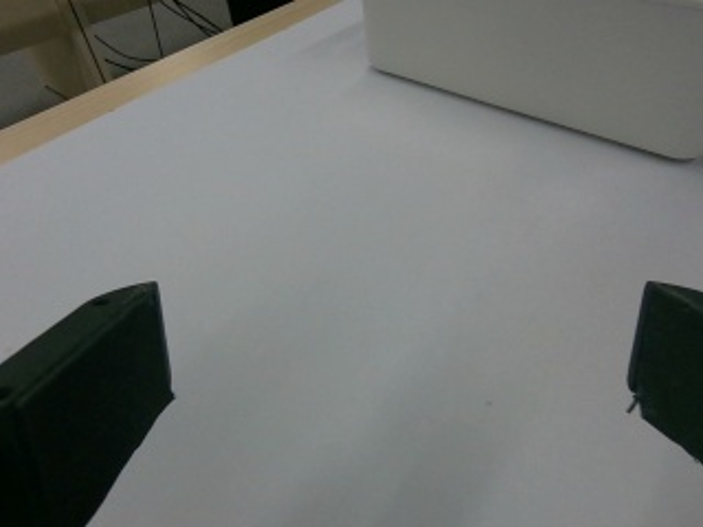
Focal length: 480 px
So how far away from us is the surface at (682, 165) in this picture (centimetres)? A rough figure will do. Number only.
31
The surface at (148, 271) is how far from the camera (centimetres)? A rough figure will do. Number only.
26
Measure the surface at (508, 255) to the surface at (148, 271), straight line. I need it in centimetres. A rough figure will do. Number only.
20
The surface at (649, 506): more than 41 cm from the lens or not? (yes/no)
No.
